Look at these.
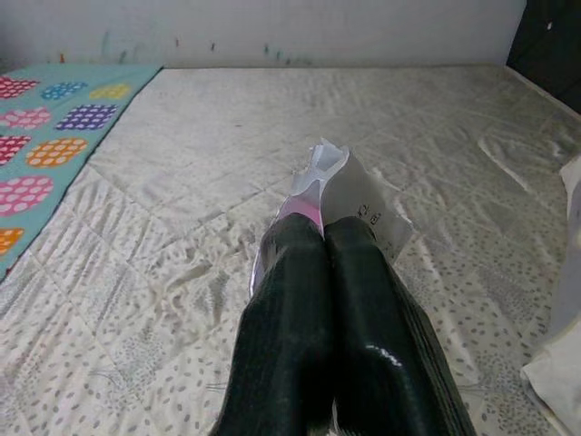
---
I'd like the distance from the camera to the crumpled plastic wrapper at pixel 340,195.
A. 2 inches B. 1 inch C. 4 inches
C. 4 inches

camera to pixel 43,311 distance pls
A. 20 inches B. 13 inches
A. 20 inches

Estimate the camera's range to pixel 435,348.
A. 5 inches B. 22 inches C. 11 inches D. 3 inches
D. 3 inches

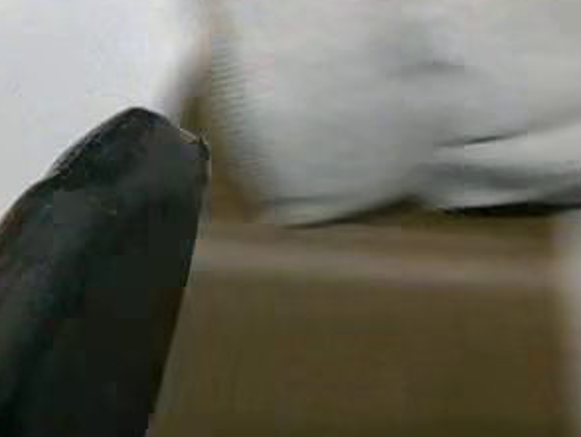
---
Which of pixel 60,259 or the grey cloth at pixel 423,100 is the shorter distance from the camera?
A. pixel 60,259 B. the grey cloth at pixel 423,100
A. pixel 60,259

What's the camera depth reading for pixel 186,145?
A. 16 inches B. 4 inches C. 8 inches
B. 4 inches

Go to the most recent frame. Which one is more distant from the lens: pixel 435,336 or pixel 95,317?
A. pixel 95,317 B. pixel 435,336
B. pixel 435,336

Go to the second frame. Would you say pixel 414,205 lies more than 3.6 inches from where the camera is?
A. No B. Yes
B. Yes

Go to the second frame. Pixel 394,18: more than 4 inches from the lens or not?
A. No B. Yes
B. Yes

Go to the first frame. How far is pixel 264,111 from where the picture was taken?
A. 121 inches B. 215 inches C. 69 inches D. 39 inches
D. 39 inches

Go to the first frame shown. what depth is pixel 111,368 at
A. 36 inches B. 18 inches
B. 18 inches

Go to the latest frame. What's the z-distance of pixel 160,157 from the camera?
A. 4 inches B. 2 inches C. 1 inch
A. 4 inches

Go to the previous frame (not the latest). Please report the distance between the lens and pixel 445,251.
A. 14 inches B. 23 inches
B. 23 inches

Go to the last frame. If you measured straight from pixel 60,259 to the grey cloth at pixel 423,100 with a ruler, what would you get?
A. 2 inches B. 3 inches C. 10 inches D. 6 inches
D. 6 inches

